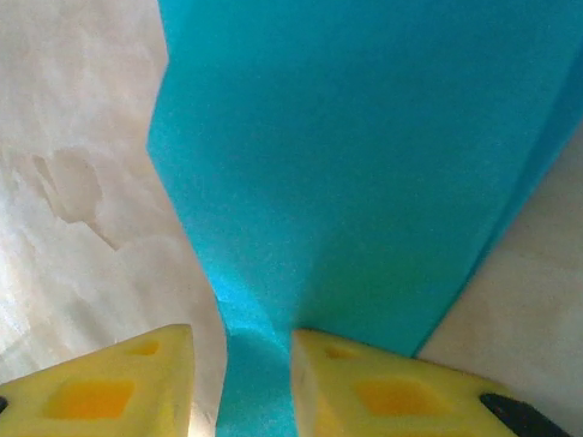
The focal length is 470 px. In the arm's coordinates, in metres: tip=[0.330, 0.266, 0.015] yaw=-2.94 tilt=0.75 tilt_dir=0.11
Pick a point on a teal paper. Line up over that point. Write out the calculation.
Teal paper: at (392, 47)
Where the gripper would land: (260, 342)
Offset right in the picture ≈ 0.021 m
Offset up in the picture ≈ 0.060 m
Picture right, in the arm's axes = (cos(yaw), sin(yaw)) = (cos(-2.94), sin(-2.94)) = (-0.980, -0.200)
Picture up, in the arm's axes = (-sin(yaw), cos(yaw)) = (0.200, -0.980)
Move = offset right × picture right + offset up × picture up = 0.021 × (-0.980, -0.200) + 0.060 × (0.200, -0.980) = (-0.009, -0.063) m
Target = tip + move = (0.330, 0.266) + (-0.009, -0.063) = (0.321, 0.203) m
Distance to move = √((-0.009)² + (-0.063)²) = 0.064 m
Lined up before the move (within 0.02 m)? 0.064 ≥ 0.02, so no
